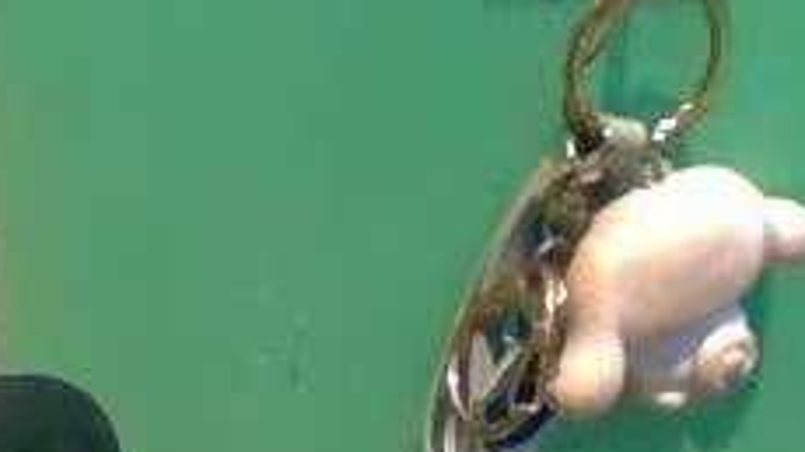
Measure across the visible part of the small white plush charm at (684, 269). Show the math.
Real size: about 3.8 cm
Edge pixels: (615, 405), (735, 172)
Size in the image = sqrt((735 - 615)^2 + (405 - 172)^2) = 262 px
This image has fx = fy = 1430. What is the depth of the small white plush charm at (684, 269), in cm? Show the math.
Depth = focal length * real size / size in the image = 1430 * 3.8 / 262 = 20.7 cm
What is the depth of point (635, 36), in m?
0.200
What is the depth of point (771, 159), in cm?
22.0
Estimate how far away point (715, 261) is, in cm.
20.5
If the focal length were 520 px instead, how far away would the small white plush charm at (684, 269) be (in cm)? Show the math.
Depth = focal length * real size / size in the image = 520 * 3.8 / 262 = 7.5 cm
